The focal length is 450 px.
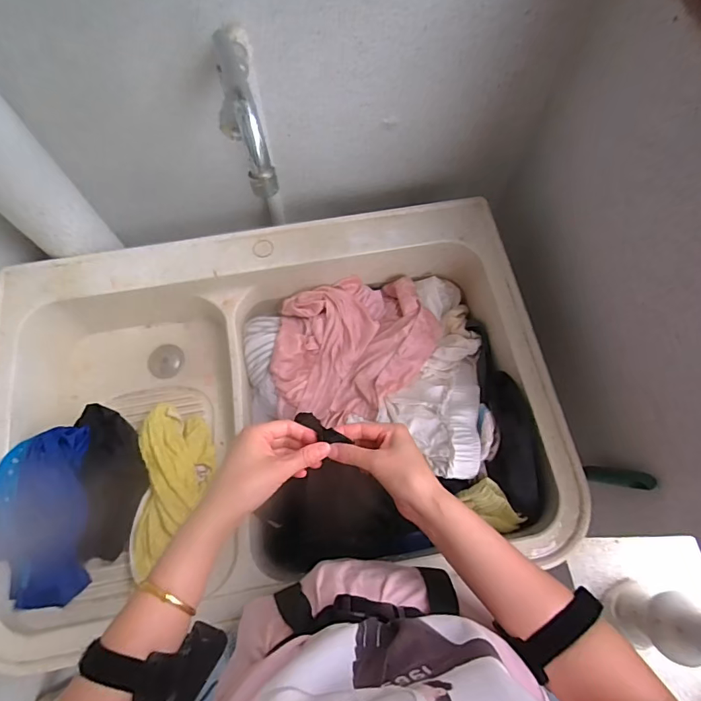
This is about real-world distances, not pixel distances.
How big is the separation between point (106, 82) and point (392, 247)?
476 millimetres

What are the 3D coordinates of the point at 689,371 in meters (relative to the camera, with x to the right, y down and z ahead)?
(0.393, 0.025, 0.526)

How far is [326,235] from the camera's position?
78.4 centimetres

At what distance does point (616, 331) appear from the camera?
0.639 meters

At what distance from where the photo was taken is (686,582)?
0.736m

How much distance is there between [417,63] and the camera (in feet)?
2.169

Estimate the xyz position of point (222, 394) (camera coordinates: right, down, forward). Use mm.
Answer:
(-220, 76, 784)

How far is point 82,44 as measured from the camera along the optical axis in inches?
22.80

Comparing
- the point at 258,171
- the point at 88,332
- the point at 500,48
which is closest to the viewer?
the point at 258,171

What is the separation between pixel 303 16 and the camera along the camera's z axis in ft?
1.896

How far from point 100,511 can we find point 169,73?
24.19 inches

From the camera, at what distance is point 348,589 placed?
1.453 feet

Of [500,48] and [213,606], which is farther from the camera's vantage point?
[500,48]

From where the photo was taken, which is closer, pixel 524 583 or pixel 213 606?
pixel 524 583

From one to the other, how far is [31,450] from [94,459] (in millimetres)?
83

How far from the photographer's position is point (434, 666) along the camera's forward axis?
0.298 metres

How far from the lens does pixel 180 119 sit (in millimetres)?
682

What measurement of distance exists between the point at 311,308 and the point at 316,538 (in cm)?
38.0

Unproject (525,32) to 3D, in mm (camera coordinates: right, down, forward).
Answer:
(247, -447, 637)

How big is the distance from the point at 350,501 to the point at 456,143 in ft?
2.134

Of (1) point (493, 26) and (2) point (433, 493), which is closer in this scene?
(2) point (433, 493)

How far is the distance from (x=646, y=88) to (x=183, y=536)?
0.694 metres

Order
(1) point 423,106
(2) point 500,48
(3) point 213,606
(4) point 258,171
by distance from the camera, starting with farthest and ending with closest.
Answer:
(1) point 423,106, (2) point 500,48, (3) point 213,606, (4) point 258,171
